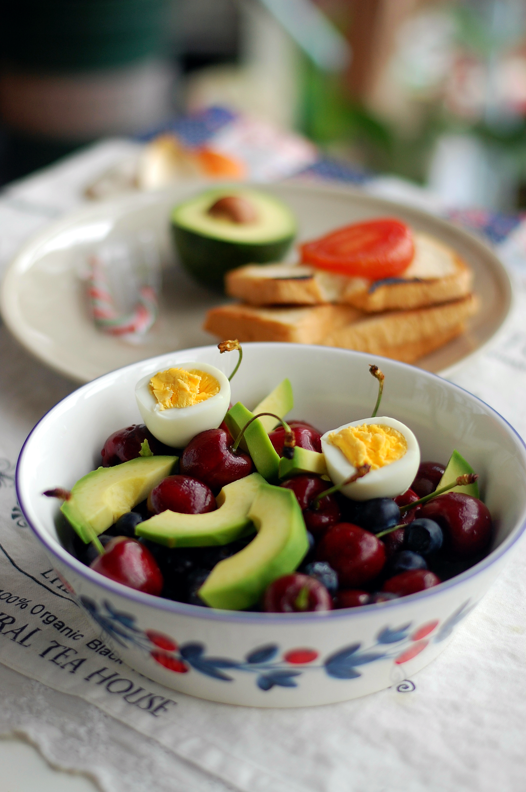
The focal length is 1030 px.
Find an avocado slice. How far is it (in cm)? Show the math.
Position in the image: (208, 522)
Edge pixels: (137, 534), (263, 482)
Size in pixels = sqrt((263 - 137)**2 + (534 - 482)**2) = 136 px
Physical size ~ 5.5 cm
Distance = focal length * physical size / size in pixels = 1030 * 5.5 / 136 = 41.7 cm
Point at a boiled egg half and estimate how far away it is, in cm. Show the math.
Position in the image: (374, 452)
Edge pixels: (323, 451), (419, 462)
Size in pixels = sqrt((419 - 323)**2 + (462 - 451)**2) = 97 px
Physical size ~ 4.1 cm
Distance = focal length * physical size / size in pixels = 1030 * 4.1 / 97 = 43.5 cm
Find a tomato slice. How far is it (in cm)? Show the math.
Position in the image: (363, 250)
Edge pixels: (301, 254), (414, 245)
Size in pixels = sqrt((414 - 301)**2 + (254 - 245)**2) = 113 px
Physical size ~ 6.9 cm
Distance = focal length * physical size / size in pixels = 1030 * 6.9 / 113 = 62.9 cm
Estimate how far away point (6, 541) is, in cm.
48.4
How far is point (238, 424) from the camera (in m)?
0.461
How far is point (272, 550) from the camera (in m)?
0.397
